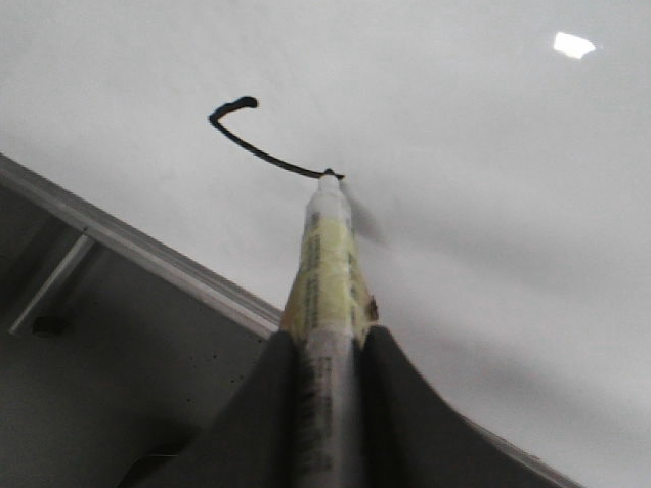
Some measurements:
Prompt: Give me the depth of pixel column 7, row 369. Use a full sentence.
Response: From the viewpoint of this photo, pixel column 7, row 369 is 1.186 metres away.

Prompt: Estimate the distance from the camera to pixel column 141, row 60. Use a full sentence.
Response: The camera is separated from pixel column 141, row 60 by 0.214 metres.

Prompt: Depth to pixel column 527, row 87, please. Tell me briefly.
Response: Pixel column 527, row 87 is at a depth of 0.146 metres.

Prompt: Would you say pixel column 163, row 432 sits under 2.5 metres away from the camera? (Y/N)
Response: Y.

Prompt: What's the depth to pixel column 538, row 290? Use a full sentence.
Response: The distance between the lens and pixel column 538, row 290 is 0.171 metres.

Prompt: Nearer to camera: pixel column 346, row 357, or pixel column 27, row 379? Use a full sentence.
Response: Between pixel column 346, row 357 and pixel column 27, row 379, the one closer to the camera is pixel column 346, row 357.

